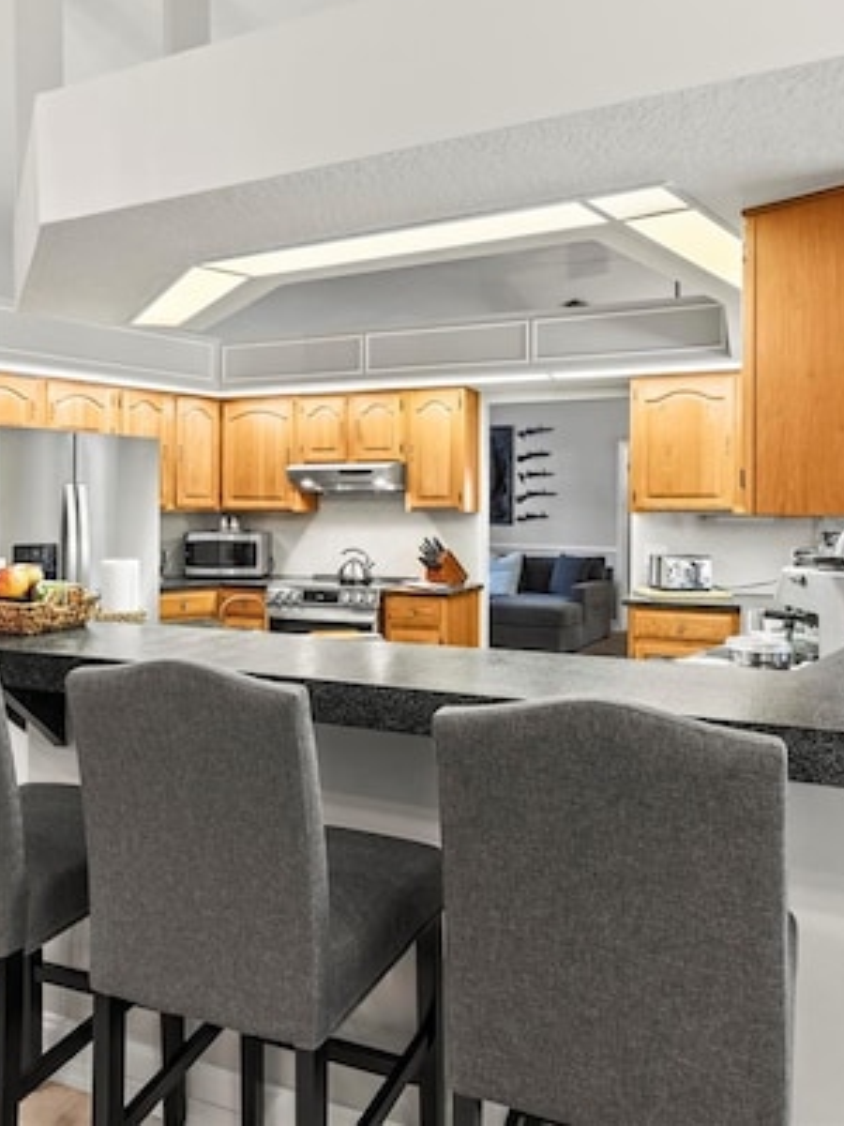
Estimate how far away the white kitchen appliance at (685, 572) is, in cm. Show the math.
Endpoints: (649, 572), (713, 572)
Real size ≈ 35.4 cm
Size in pixels = 713 - 649 = 64 px
Focal length ≈ 930 px
Distance from the camera = focal length * real size / size in pixels = 930 * 35.4 / 64 = 514.4 cm
